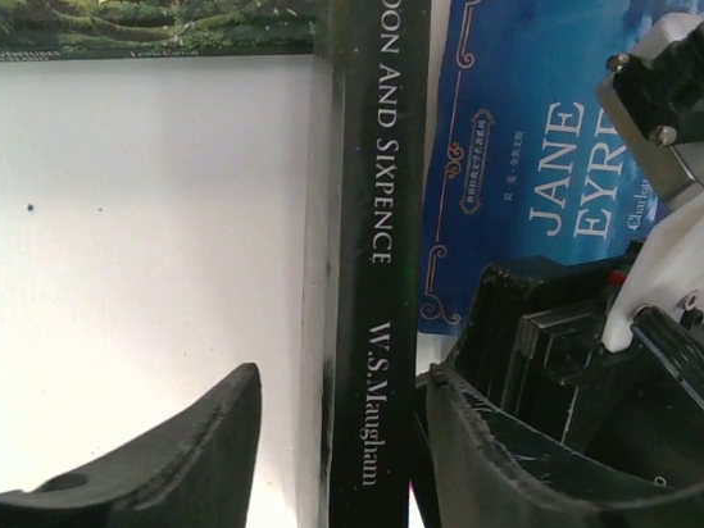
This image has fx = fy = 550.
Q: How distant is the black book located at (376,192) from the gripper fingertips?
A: 2.5 in
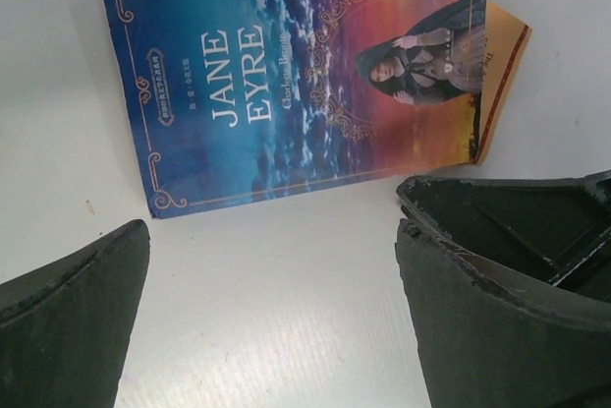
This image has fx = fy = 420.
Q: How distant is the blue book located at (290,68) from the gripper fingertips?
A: 4.4 in
